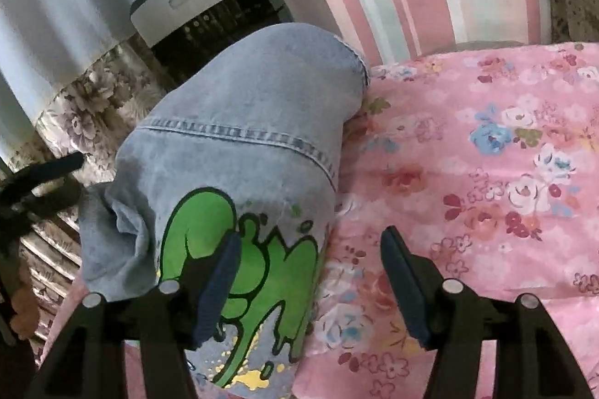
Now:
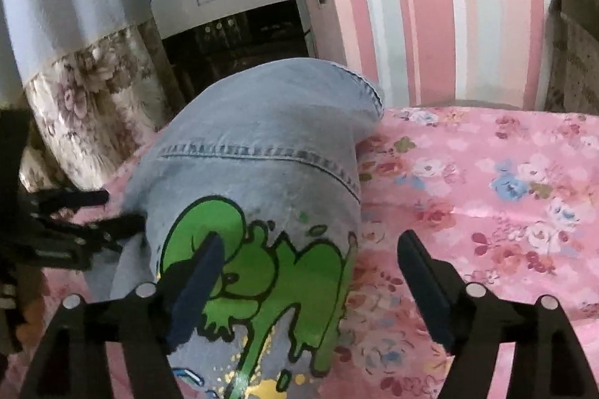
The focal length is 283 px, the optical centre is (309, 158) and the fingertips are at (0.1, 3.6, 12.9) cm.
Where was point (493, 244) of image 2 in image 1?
[467, 206]
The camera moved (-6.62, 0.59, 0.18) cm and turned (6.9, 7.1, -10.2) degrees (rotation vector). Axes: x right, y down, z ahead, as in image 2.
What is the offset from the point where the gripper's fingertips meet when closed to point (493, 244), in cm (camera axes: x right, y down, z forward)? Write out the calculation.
In image 1: (467, 206)
Lens distortion: too large to triangulate
Depth ≈ 18.6 cm
Right of the camera ≈ 14.9 cm
Down from the camera ≈ 6.9 cm
From the fingertips = (right, down, depth) - fingertips = (14.9, 6.9, 18.6) - (0.1, 3.6, 12.9) = (14.8, 3.3, 5.7) cm
Between the fingers? no
